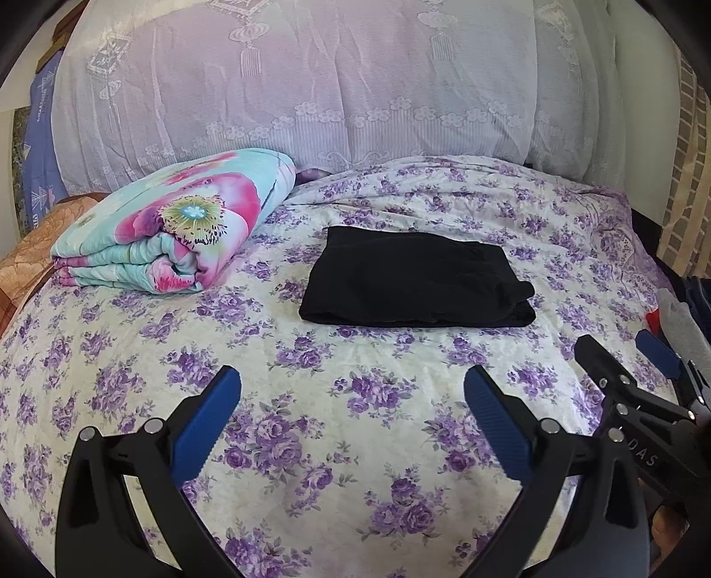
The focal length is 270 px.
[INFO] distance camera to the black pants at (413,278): 314 millimeters
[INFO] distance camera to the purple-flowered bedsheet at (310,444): 177 millimeters
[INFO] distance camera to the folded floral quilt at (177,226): 262 millimeters
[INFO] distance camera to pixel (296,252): 422 millimeters
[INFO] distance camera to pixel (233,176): 394 millimeters
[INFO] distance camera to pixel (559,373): 224 millimeters
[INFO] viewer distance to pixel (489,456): 162 millimeters
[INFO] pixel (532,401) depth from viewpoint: 196 millimeters
